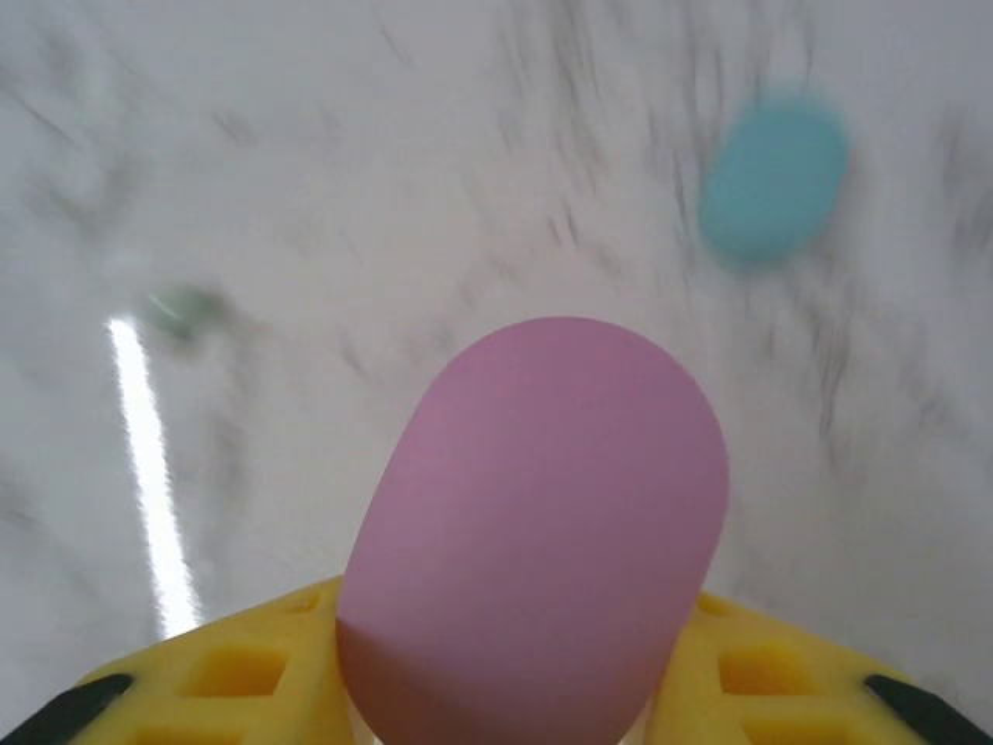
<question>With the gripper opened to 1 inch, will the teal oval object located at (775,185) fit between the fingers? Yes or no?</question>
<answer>No.</answer>
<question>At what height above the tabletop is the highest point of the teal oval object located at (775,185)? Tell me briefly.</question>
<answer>It reaches 1.0 inches.</answer>
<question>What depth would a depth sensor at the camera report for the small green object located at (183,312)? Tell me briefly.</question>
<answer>8.8 inches.</answer>
